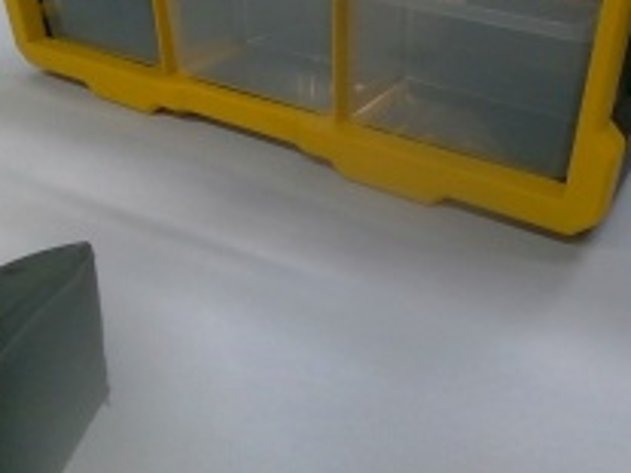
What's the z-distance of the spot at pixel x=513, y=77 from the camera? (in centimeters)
27.6 cm
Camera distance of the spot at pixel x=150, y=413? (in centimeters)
22.2 cm
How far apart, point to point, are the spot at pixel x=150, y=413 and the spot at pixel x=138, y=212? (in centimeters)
12.5 cm
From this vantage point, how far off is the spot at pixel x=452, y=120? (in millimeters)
304 mm
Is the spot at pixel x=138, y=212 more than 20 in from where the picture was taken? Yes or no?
No
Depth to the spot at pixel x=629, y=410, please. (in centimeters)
21.5 cm
